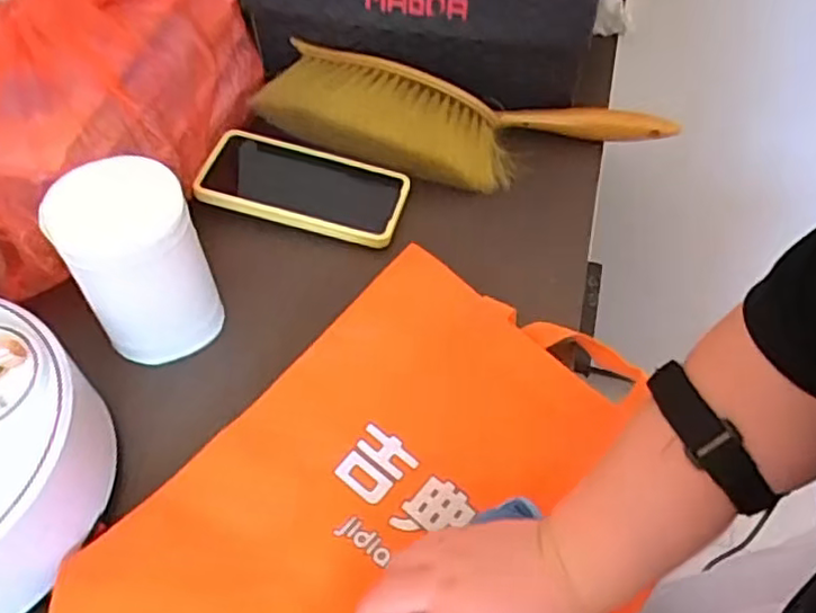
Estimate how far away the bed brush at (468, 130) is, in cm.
64.7
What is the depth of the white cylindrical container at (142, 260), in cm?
47.9
